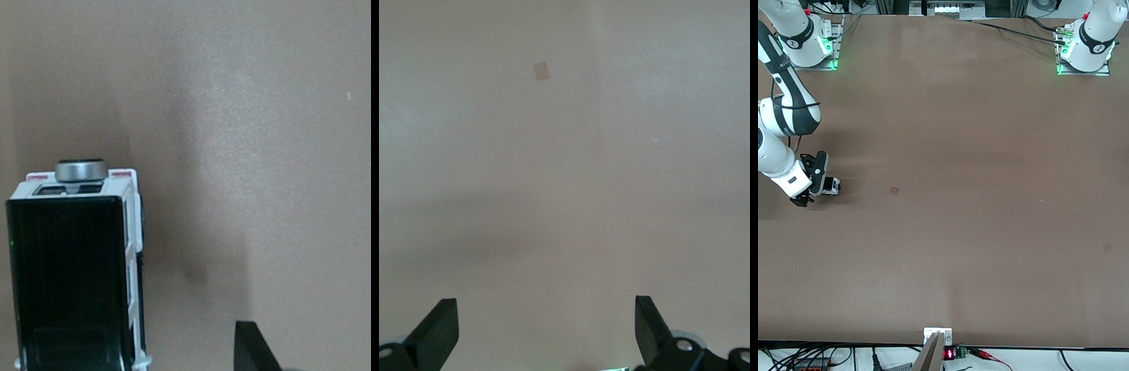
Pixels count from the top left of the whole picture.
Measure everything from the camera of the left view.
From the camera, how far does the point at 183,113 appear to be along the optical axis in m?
0.188

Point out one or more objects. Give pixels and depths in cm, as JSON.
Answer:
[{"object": "white jeep toy", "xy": [78, 297], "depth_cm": 13.5}]

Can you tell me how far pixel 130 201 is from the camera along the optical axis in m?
0.158

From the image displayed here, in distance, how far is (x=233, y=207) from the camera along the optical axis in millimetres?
195

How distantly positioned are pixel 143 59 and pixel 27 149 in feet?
0.223

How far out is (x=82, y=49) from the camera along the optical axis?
0.181m

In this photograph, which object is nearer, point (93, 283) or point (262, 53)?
point (93, 283)

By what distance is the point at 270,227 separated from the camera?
198 millimetres

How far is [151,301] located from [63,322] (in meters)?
0.067

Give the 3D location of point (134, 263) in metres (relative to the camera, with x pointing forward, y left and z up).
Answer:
(0.158, 0.020, -0.031)

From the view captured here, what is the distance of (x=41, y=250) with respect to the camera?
133 millimetres

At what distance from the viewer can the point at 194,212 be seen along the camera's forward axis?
0.636 feet

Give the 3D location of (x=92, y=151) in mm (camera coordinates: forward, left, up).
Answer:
(187, 44, 16)

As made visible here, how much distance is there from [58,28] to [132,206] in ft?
0.296

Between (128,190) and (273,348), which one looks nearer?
(128,190)

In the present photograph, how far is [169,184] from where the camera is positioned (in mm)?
191

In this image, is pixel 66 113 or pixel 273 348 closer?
pixel 66 113

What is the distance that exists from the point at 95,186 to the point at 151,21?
3.36 inches
